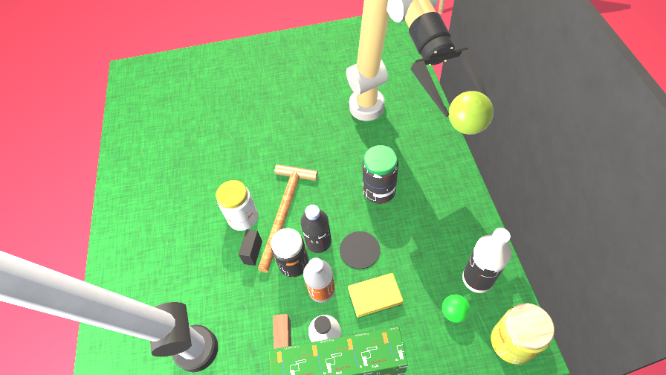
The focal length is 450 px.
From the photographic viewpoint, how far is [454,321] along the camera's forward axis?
929 millimetres

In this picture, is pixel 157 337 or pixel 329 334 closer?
pixel 157 337

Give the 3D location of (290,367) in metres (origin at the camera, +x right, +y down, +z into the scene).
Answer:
(-0.062, 0.260, 0.656)

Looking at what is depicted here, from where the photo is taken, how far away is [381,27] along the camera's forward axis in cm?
99.3

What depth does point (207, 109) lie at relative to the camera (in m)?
1.336

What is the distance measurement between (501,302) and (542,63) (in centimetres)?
57.5

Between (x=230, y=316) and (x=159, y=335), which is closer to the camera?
(x=159, y=335)

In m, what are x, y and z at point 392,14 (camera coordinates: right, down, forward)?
(0.123, -0.355, 0.931)

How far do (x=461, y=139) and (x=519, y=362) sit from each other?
57.5 cm

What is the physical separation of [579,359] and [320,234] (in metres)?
0.787

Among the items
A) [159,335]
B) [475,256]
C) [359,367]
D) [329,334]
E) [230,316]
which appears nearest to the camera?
[359,367]

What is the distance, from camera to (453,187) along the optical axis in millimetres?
1136

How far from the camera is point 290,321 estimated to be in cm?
97.5

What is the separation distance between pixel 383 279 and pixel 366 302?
0.063 m

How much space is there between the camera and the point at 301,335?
37.98 inches

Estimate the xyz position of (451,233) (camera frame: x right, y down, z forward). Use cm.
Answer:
(28.0, 10.8, 107.0)

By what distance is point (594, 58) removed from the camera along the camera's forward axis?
35.60 inches

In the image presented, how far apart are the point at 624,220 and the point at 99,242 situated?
1.181 metres

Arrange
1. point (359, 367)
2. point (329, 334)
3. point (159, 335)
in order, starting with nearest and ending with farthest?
1. point (359, 367)
2. point (159, 335)
3. point (329, 334)

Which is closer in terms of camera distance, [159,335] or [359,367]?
[359,367]

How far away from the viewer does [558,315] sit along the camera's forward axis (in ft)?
4.121

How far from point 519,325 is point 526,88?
64.8 centimetres

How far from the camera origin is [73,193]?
2039 mm
